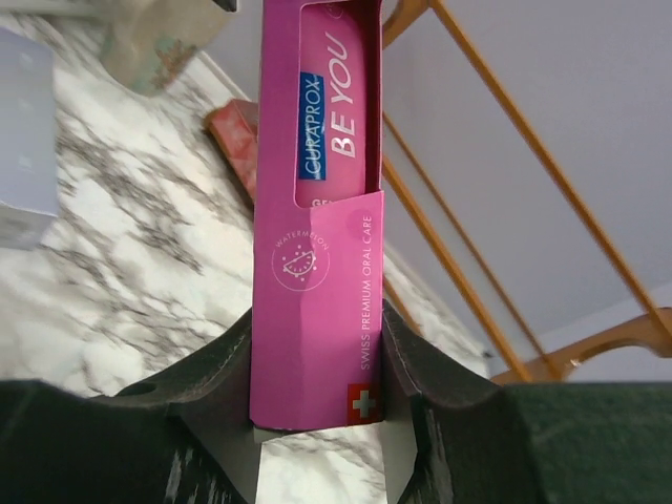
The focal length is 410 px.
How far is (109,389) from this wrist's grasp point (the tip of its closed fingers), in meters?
0.204

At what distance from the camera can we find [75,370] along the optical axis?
10.37 inches

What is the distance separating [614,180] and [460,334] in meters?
0.369

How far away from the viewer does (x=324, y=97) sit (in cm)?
11.9

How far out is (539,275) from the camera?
73.7cm

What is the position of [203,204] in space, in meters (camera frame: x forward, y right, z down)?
(0.437, -0.144, -0.053)

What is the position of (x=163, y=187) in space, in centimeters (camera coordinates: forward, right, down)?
(40.6, -17.4, -6.6)

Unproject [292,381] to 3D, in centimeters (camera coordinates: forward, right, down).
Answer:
(10.5, -1.2, 3.2)

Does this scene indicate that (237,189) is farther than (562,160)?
No

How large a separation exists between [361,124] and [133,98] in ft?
1.349

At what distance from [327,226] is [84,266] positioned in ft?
0.884

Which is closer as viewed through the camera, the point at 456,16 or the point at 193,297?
the point at 193,297

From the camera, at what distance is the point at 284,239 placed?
0.109 m

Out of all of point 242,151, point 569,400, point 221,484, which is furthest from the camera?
point 242,151

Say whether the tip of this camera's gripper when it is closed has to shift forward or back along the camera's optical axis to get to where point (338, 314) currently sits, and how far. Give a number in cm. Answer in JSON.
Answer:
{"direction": "back", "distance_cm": 3.9}

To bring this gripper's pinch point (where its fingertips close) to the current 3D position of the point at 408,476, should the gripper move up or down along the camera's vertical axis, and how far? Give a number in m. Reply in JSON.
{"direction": "down", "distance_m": 0.018}

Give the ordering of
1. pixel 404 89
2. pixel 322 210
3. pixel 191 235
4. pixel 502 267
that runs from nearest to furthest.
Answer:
1. pixel 322 210
2. pixel 191 235
3. pixel 404 89
4. pixel 502 267

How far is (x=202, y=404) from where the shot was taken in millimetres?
69

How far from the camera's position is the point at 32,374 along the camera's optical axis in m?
0.245

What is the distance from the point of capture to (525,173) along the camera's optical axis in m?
0.634

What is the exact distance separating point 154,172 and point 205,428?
0.390 metres

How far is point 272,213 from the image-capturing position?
11.0cm

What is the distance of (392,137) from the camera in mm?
566

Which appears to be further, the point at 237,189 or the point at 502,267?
the point at 502,267

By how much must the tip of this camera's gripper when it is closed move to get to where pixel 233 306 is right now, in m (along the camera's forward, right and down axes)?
(0.246, -0.095, 0.030)

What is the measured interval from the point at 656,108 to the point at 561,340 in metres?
0.429

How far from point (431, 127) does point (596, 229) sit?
0.292 meters
